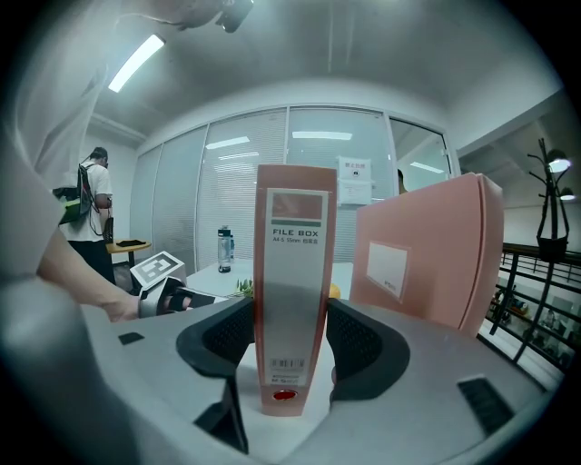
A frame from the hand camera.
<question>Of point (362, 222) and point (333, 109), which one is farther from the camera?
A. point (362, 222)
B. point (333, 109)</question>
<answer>B. point (333, 109)</answer>
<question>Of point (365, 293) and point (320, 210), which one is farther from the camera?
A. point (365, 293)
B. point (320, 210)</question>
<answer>A. point (365, 293)</answer>
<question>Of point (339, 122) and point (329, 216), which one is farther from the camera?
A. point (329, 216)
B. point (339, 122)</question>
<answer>B. point (339, 122)</answer>
